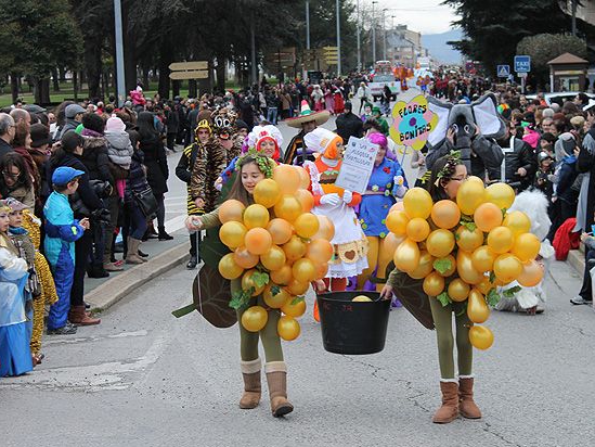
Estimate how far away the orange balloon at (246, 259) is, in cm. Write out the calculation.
Edges: (234, 251), (255, 265)
Real size: about 16.5 cm
Size in the image = sqrt((255 - 234)^2 + (265 - 251)^2) = 25 px
Focal length: about 1090 px
Distance from the camera = focal length * real size / size in the image = 1090 * 16.5 / 25 = 719.4 cm
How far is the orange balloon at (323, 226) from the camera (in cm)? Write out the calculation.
Edges: (323, 215), (323, 239)
Real size: about 15.8 cm
Size in the image = 239 - 215 = 24 px
Distance from the camera = focal length * real size / size in the image = 1090 * 15.8 / 24 = 717.6 cm
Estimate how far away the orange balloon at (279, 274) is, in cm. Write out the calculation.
Edges: (269, 274), (292, 274)
Real size: about 14.2 cm
Size in the image = 292 - 269 = 23 px
Distance from the camera = focal length * real size / size in the image = 1090 * 14.2 / 23 = 673.0 cm
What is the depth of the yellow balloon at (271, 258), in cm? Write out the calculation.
Edges: (263, 266), (283, 250)
Real size: about 16.2 cm
Size in the image = sqrt((283 - 263)^2 + (266 - 250)^2) = 26 px
Distance from the camera = focal length * real size / size in the image = 1090 * 16.2 / 26 = 679.2 cm
